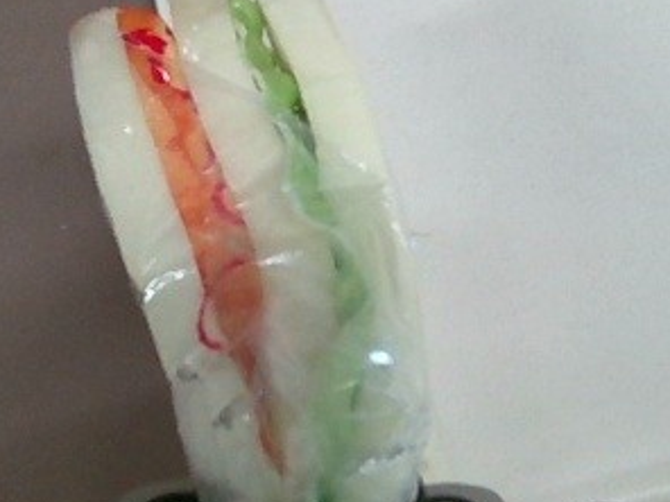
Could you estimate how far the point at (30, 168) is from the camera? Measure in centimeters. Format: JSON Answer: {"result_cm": 30}
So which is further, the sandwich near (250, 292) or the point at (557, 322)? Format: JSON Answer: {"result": "point at (557, 322)"}
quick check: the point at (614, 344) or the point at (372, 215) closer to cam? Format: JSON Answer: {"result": "point at (372, 215)"}
